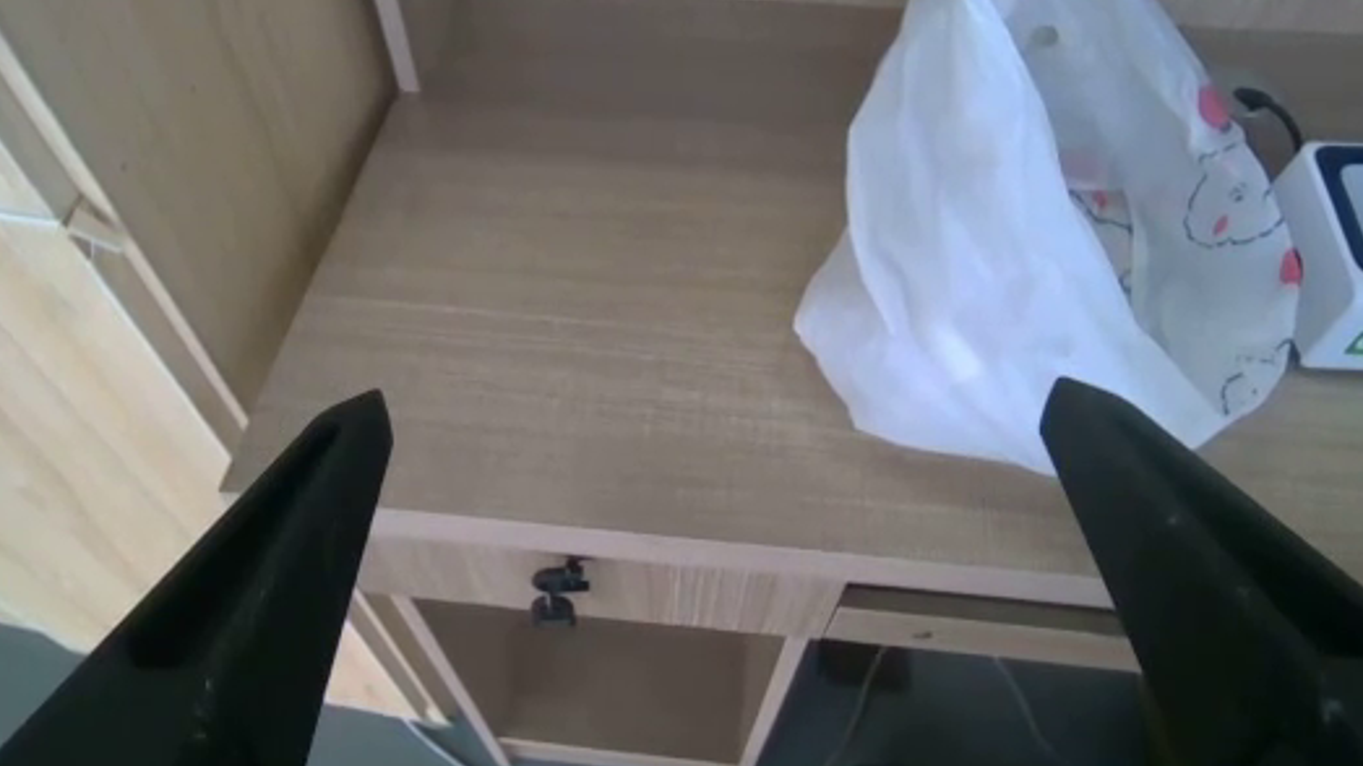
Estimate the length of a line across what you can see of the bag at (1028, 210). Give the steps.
Physical size: about 22.3 cm
Opposite edges: (847, 157), (1300, 289)
Size in pixels = sqrt((1300 - 847)^2 + (289 - 157)^2) = 472 px
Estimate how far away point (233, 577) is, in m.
0.10
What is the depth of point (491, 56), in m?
0.61
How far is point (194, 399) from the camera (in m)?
0.46
